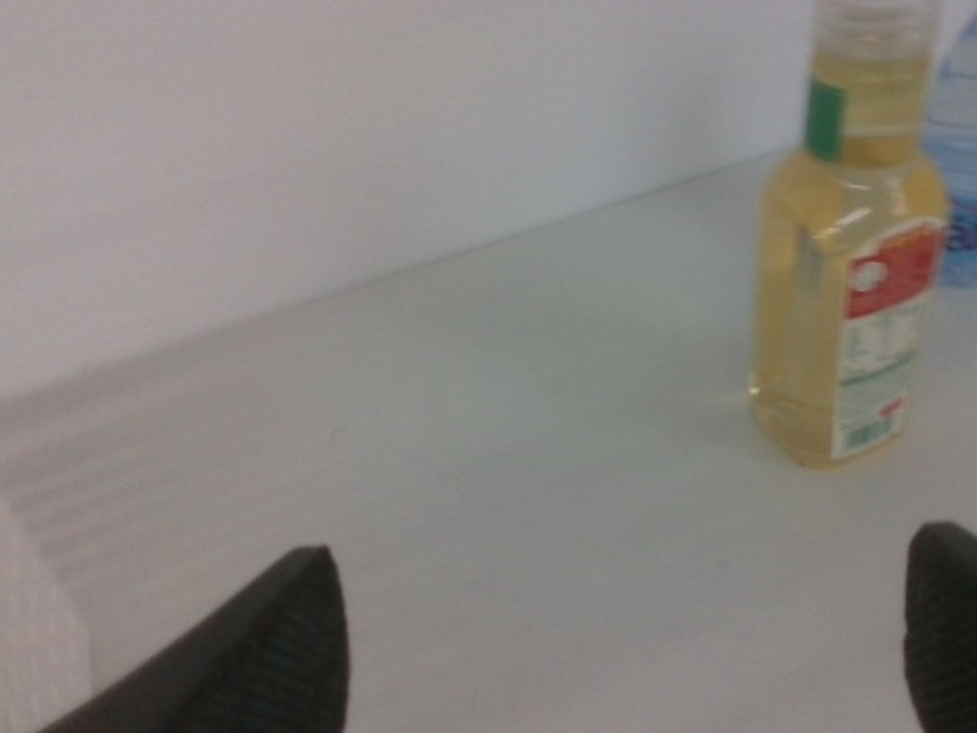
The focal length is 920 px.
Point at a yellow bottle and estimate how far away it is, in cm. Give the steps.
Position in the image: (855, 202)
Edges: (762, 228), (943, 237)
Size in pixels = sqrt((943 - 762)**2 + (237 - 228)**2) = 181 px
Physical size ~ 6.5 cm
Depth = focal length * physical size / size in pixels = 920 * 6.5 / 181 = 33.0 cm
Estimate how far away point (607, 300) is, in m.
0.547
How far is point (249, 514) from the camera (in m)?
0.437
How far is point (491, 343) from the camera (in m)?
0.527
